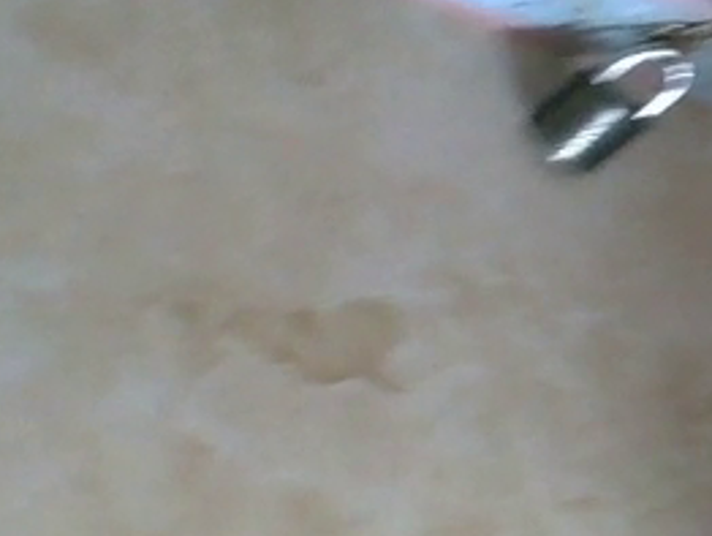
The padlock seen at 626,88 is approximately 2.9 cm in width.
A ruler laid along the padlock seen at 626,88 would read about 5.3 cm.
